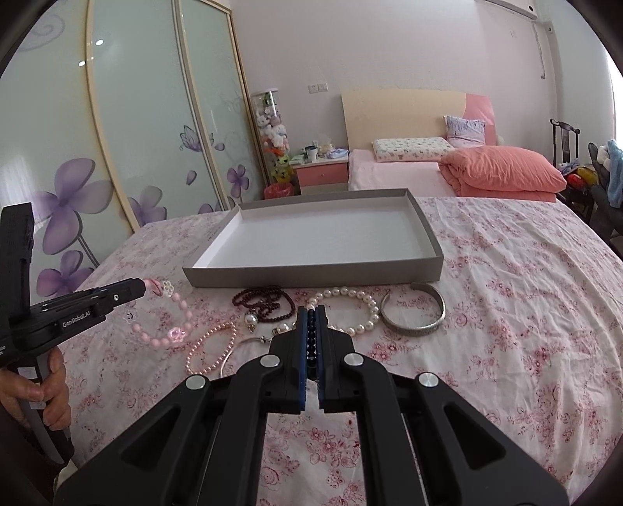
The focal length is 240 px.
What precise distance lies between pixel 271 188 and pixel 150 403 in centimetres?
207.5

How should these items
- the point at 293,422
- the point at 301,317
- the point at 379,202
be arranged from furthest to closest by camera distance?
the point at 379,202 > the point at 293,422 > the point at 301,317

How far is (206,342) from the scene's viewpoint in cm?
22.6

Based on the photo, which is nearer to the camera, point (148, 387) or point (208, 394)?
point (208, 394)

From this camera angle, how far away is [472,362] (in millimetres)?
153

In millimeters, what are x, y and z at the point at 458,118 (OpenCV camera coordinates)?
(1278, -1160, 1554)

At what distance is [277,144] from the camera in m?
1.985

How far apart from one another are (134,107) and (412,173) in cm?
164.8

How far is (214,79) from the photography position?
1407mm

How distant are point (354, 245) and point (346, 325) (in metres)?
0.135

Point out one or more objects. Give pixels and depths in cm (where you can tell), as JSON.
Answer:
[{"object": "pink pearl strand", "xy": [210, 346]}, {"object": "silver cuff", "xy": [412, 311], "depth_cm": 21.6}, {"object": "coral quilt", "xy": [502, 171], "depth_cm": 81.7}, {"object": "shallow grey tray", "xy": [311, 274], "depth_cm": 25.7}, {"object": "pink bead bracelet", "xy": [163, 323]}, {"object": "dark red bead string", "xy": [264, 304]}]

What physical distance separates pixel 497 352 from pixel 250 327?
24.2 cm

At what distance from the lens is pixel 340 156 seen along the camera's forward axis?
188.4cm

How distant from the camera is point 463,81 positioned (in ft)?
4.750

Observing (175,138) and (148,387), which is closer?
(148,387)

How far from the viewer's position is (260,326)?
236 mm

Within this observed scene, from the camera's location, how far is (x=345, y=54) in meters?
1.570

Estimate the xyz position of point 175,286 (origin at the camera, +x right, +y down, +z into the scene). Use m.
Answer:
(-0.205, 0.051, 0.319)
